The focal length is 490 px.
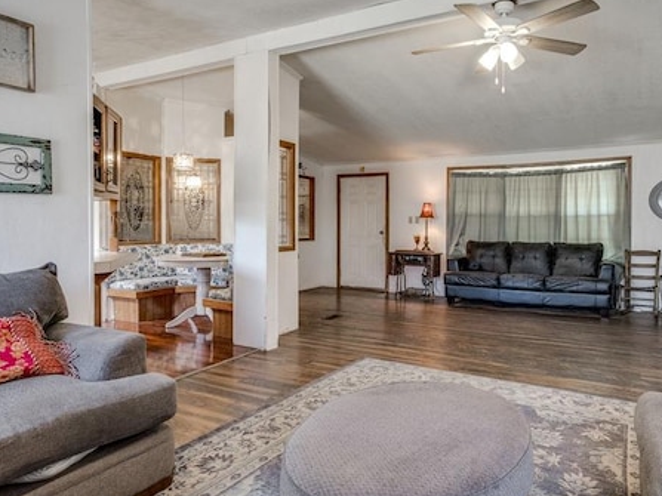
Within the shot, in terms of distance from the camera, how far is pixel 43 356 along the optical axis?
2.18 metres

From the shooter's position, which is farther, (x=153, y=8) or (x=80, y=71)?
(x=153, y=8)

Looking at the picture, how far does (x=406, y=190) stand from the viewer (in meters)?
8.20

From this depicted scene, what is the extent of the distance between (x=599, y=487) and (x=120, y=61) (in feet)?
17.5

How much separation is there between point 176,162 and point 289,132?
1920 millimetres

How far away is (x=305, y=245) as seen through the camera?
865 centimetres

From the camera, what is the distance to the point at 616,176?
6468 mm

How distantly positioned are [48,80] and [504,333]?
4.44 m

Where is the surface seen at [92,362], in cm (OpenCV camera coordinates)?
(-105, 51, 222)

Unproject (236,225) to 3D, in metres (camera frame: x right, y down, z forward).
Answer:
(-0.86, -0.20, 4.56)

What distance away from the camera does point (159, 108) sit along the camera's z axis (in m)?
6.60

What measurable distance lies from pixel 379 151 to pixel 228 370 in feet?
16.2

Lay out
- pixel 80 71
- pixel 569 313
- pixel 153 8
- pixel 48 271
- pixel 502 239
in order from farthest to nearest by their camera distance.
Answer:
pixel 502 239
pixel 569 313
pixel 153 8
pixel 80 71
pixel 48 271

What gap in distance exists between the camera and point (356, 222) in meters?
8.74

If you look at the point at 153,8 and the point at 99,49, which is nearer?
the point at 153,8

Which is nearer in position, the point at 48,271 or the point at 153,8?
the point at 48,271

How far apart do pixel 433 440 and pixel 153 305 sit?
4.88m

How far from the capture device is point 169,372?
374 cm

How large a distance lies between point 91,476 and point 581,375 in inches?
129

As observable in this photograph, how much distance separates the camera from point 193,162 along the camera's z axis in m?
6.58

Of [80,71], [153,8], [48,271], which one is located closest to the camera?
[48,271]

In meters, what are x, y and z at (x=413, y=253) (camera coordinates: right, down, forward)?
(1.33, 0.10, 7.68)

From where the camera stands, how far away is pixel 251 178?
4.50 m
